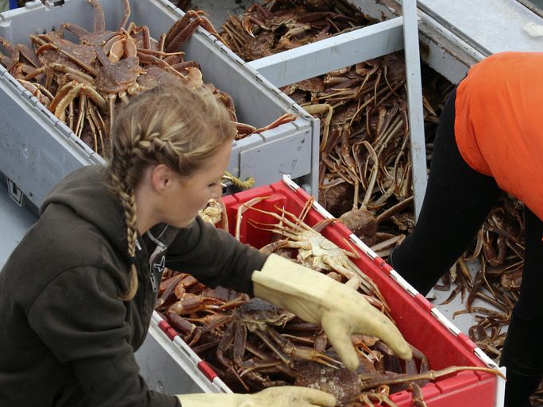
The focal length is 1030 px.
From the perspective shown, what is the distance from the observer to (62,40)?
3471mm

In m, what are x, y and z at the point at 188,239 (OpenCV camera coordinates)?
(-0.17, 0.07, 2.12)

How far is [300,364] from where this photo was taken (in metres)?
2.33

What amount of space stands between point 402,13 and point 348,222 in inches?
37.9

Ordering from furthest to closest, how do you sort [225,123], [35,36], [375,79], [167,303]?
[375,79]
[35,36]
[167,303]
[225,123]

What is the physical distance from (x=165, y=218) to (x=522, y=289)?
1.56m

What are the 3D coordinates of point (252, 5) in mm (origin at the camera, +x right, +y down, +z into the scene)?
(-97, -995, 5164)

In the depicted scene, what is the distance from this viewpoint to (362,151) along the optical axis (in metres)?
4.32

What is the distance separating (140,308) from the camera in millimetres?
1996

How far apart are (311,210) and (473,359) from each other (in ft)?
2.11

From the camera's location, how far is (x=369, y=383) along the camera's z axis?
7.28 ft

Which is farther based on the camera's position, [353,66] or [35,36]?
[353,66]

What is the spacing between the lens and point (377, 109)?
14.3 feet

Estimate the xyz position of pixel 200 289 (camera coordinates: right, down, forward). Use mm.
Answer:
(-181, 221, 2655)

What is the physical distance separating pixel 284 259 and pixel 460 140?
93cm

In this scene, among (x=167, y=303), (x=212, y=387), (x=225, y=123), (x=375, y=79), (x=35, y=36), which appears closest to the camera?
(x=225, y=123)

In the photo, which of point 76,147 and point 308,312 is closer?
point 308,312

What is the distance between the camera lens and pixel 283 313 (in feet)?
7.91

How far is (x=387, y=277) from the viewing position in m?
2.52

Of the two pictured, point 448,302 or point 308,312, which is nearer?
point 308,312

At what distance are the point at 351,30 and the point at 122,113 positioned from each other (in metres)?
2.48

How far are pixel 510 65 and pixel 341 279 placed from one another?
0.82 m

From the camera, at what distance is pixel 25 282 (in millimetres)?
1751
